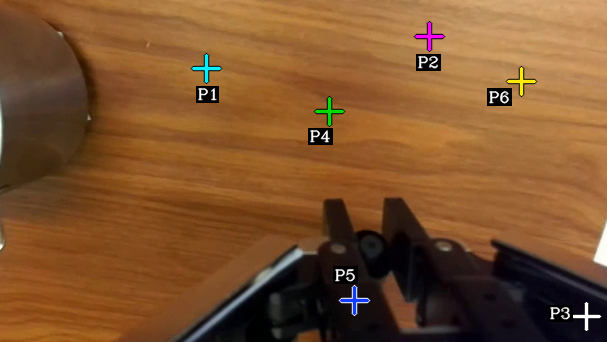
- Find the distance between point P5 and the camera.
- ~9.9 centimeters
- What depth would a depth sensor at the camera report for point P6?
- ~22.6 centimeters
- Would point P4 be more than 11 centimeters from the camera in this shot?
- yes
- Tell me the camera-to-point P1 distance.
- ~23.3 centimeters
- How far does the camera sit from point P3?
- ~10.4 centimeters
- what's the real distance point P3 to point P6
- ~15.2 centimeters
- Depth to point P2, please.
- ~22.4 centimeters
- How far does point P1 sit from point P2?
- ~11.5 centimeters
